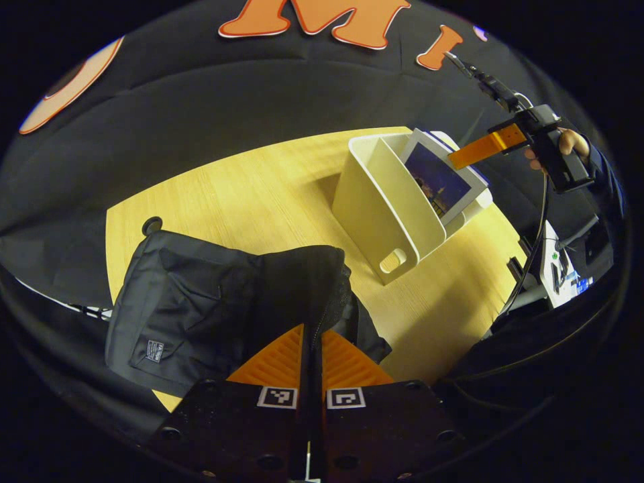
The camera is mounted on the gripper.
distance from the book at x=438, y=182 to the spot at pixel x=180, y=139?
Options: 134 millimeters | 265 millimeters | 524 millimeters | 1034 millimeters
524 millimeters

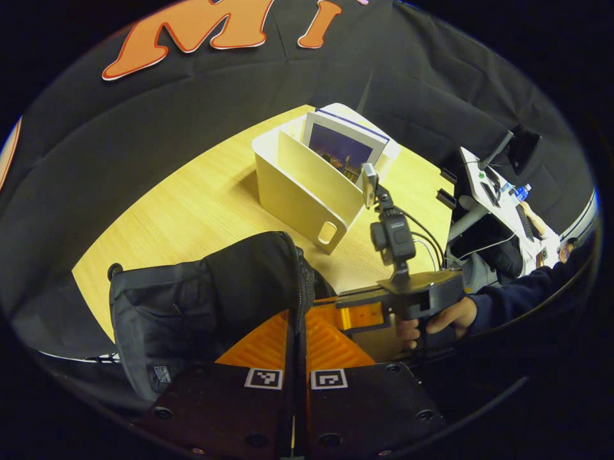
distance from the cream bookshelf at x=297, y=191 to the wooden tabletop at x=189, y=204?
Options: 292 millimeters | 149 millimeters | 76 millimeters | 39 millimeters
292 millimeters

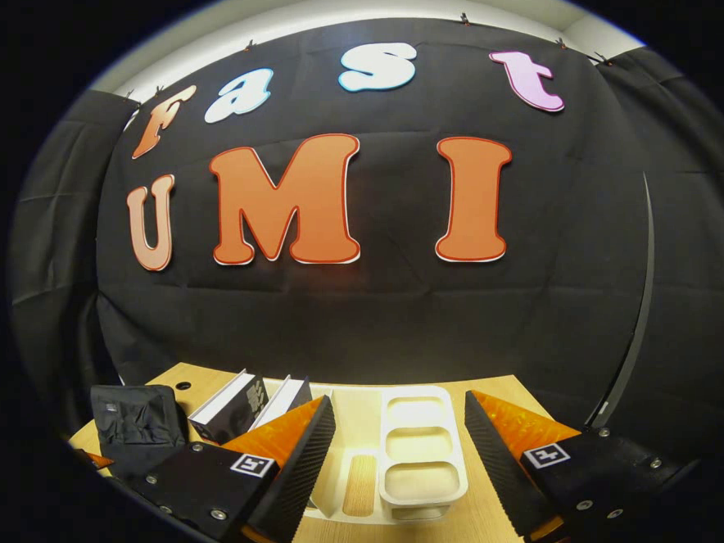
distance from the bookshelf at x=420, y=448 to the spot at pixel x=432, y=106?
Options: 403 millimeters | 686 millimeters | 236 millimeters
686 millimeters

